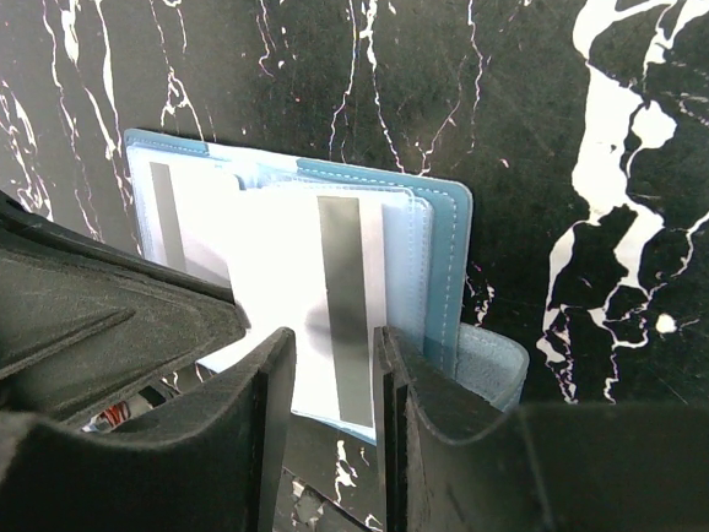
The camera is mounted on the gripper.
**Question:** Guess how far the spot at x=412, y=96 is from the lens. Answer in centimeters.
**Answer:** 12.3 centimeters.

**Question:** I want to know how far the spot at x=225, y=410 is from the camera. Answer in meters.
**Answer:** 0.079 meters.

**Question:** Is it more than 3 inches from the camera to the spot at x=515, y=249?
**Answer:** Yep.

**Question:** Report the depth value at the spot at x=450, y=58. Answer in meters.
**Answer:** 0.114 meters.

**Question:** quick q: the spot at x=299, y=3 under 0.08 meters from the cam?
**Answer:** Nope.

